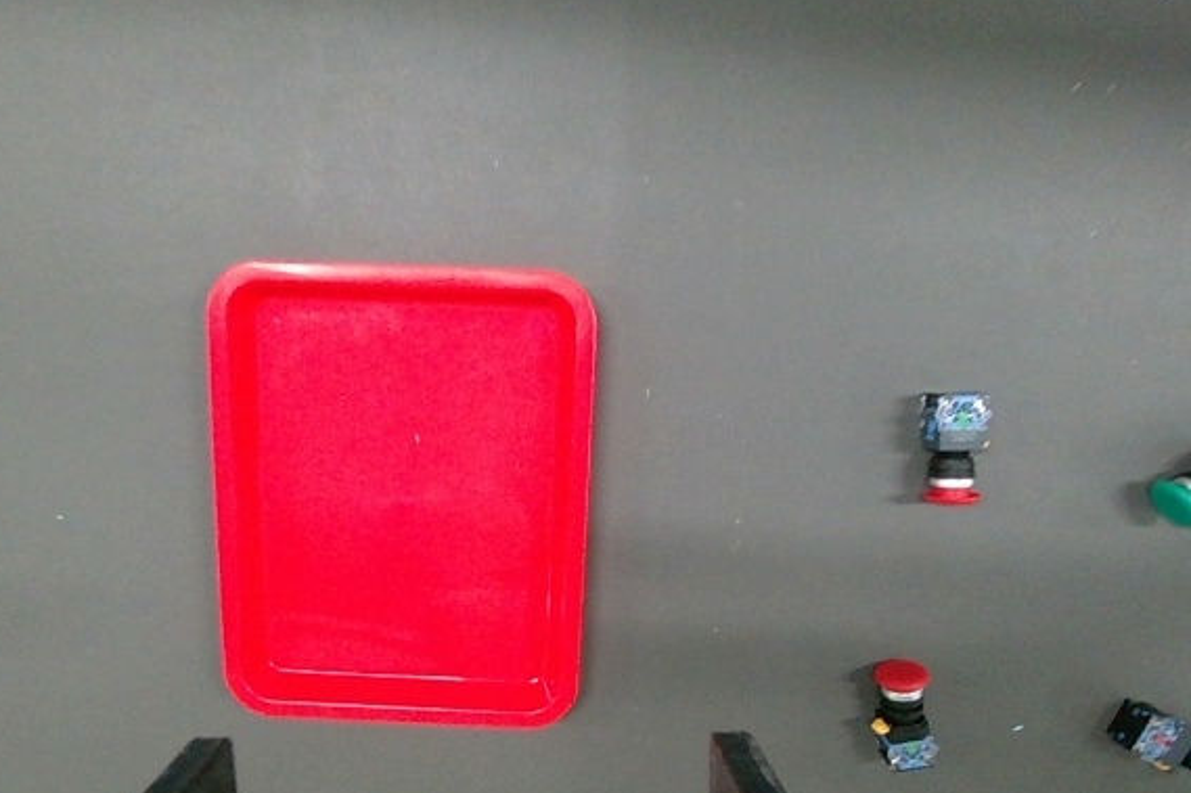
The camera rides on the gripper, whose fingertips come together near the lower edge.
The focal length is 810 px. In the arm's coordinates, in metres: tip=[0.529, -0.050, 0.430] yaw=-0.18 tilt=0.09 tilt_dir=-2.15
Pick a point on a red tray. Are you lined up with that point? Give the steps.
Red tray: pixel (402, 409)
Going straight down, the gripper lands at: (535, 464)
Offset right in the picture ≈ -0.095 m
Offset up in the picture ≈ 0.043 m
Picture right, in the arm's axes = (cos(yaw), sin(yaw)) = (cos(-0.18), sin(-0.18)) = (0.984, -0.179)
Picture up, in the arm's axes = (-sin(yaw), cos(yaw)) = (0.179, 0.984)
Move = offset right · picture right + offset up · picture up = -0.095 · (0.984, -0.179) + 0.043 · (0.179, 0.984) = (-0.086, 0.059) m
New position = tip + move = (0.529, -0.050) + (-0.086, 0.059) = (0.443, 0.009) m
Length of the move = √((-0.086)² + 0.059²) = 0.104 m
Lined up (within 0.02 m)? 0.104 ≥ 0.02, so no
